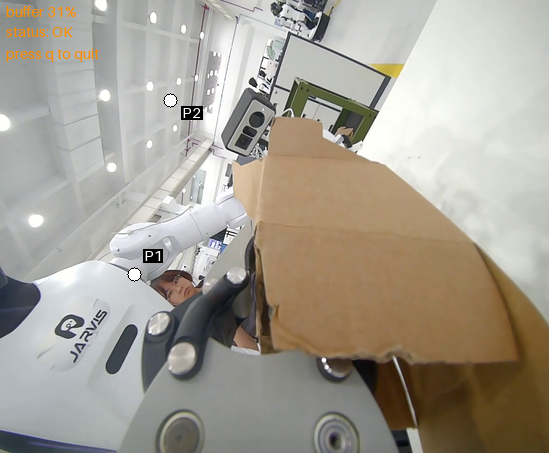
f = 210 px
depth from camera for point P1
0.42 m.
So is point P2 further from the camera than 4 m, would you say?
Yes.
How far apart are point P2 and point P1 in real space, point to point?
7.59 m.
